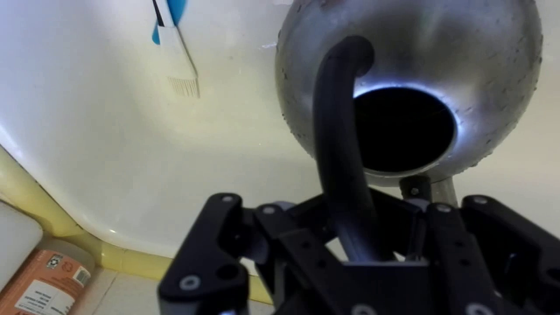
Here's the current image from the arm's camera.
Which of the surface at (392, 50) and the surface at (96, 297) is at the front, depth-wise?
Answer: surface at (392, 50)
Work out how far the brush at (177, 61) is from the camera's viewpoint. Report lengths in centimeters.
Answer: 35.2
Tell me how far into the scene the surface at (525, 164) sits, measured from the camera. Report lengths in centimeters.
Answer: 34.1
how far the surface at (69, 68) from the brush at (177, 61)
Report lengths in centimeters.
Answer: 10.1
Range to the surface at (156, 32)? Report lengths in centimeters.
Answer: 33.2
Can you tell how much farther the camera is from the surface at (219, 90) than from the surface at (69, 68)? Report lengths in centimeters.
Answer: 7.2
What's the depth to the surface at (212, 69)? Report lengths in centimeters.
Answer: 35.5
